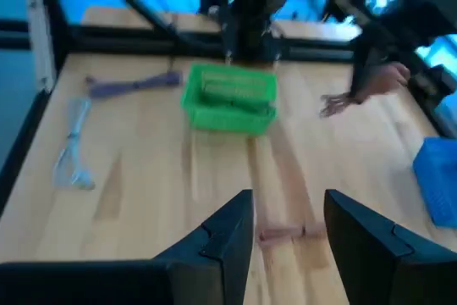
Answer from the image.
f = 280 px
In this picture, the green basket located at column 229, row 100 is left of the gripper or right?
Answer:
Left
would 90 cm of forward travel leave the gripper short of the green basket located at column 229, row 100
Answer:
No
